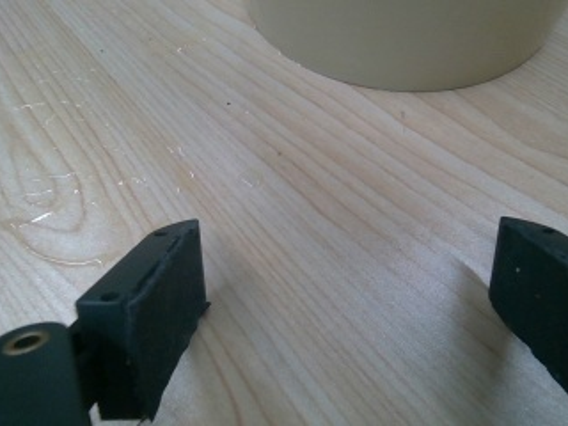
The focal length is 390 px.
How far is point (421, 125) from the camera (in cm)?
13.2
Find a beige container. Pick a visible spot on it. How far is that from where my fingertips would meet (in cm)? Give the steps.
Where the fingertips would meet: pixel (344, 235), depth ~ 11.2 cm
Beige container: pixel (393, 45), depth ~ 12.3 cm
Forward = object depth - fingertip depth = 12.3 - 11.2 = 1.1 cm
Right of the fingertips ~ 1.7 cm
Down from the fingertips ~ -6.0 cm
Total distance = sqrt(forward**2 + right**2 + down**2) = sqrt(1.1**2 + 1.7**2 + (-6.0)**2) = 6.3 cm
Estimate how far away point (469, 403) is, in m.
0.090
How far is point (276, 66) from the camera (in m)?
0.147
